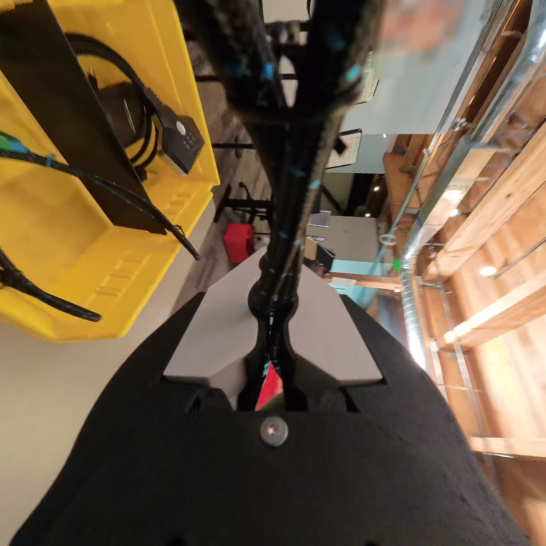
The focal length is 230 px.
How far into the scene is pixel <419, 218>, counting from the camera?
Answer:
About 3.6 m.
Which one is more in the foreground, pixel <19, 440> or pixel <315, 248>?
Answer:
Pixel <19, 440> is in front.
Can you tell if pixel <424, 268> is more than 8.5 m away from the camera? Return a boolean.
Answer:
false
